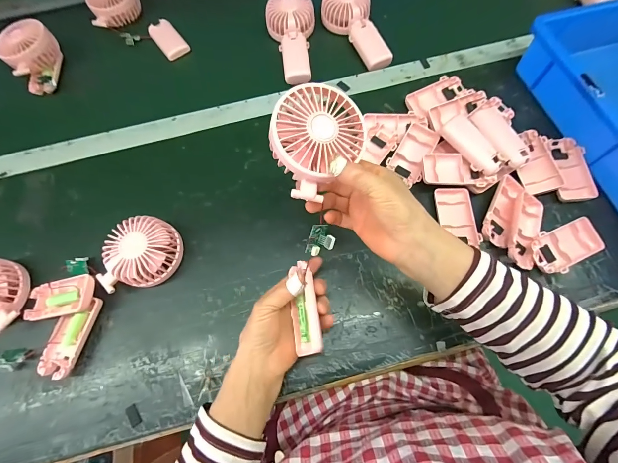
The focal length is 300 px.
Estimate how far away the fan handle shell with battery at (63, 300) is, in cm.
37.8
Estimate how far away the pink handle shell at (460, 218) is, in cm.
40.5
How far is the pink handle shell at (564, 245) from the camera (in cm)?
38.3
